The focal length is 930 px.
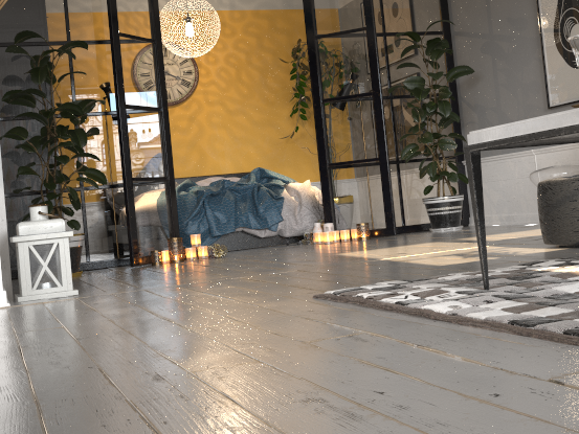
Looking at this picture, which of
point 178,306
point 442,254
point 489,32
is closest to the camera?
point 178,306

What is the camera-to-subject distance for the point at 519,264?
3835mm

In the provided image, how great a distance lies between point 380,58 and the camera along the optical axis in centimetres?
814

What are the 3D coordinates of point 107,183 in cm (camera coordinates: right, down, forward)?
(-143, -27, 741)

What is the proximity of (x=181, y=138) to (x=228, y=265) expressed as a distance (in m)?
4.45

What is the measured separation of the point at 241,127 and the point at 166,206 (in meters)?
3.21

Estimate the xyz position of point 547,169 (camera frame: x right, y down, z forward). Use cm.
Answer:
(181, -33, 639)

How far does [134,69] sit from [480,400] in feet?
20.0

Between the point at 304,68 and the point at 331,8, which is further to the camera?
the point at 304,68

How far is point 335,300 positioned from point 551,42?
442 centimetres

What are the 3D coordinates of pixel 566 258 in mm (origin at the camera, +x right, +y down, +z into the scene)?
(1095, 167, 3605)

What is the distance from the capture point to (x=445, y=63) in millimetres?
8341

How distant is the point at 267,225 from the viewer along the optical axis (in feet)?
26.7

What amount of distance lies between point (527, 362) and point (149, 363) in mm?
933

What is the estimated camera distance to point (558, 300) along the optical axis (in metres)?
2.42

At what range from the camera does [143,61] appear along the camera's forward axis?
732 centimetres

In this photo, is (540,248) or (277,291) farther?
(540,248)

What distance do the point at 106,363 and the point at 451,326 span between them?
85cm

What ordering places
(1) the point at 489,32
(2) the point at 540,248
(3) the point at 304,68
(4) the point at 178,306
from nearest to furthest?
(4) the point at 178,306 → (2) the point at 540,248 → (1) the point at 489,32 → (3) the point at 304,68

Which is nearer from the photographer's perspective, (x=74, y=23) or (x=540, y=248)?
(x=540, y=248)

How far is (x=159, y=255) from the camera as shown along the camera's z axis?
23.1ft

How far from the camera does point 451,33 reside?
8.34 m

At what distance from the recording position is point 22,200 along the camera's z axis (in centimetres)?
722
